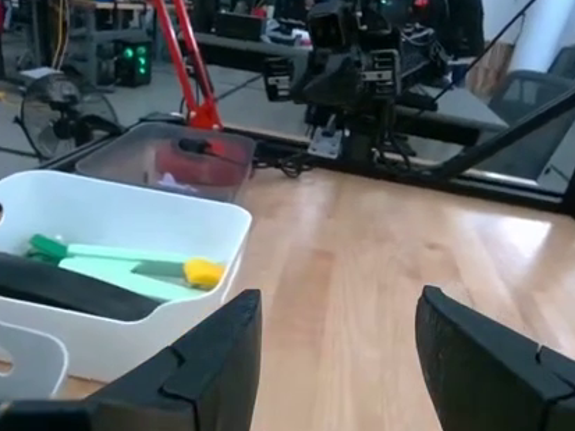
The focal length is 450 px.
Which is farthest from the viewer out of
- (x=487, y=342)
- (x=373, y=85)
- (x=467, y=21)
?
(x=467, y=21)

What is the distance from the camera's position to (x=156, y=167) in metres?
0.584

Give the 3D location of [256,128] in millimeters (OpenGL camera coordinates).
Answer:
(-60, 172, -898)

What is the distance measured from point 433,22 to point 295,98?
0.751ft

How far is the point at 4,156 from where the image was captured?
9.345 feet

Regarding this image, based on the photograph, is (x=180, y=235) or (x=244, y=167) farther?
(x=244, y=167)

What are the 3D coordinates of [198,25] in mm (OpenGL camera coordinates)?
(-212, 453, -1086)

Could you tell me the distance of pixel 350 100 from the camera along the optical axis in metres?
0.558

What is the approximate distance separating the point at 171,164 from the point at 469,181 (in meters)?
0.476

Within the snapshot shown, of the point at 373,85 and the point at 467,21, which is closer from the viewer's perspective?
the point at 373,85

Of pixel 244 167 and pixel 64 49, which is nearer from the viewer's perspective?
pixel 244 167

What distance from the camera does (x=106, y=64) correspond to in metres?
4.600

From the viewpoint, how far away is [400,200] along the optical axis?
66.3 cm

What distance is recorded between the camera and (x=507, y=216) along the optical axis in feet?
2.209

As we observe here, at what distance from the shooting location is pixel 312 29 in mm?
574

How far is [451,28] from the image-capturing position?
600mm

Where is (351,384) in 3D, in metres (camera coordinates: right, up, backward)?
(0.045, -0.120, -0.316)

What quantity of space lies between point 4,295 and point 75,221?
12.4 cm

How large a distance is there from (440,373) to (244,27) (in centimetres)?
108.0

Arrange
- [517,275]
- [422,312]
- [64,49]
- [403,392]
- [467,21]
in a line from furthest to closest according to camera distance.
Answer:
[64,49]
[467,21]
[517,275]
[403,392]
[422,312]

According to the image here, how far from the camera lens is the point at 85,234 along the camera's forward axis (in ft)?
1.276

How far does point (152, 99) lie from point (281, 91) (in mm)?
4063

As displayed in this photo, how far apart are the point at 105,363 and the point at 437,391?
0.772 ft
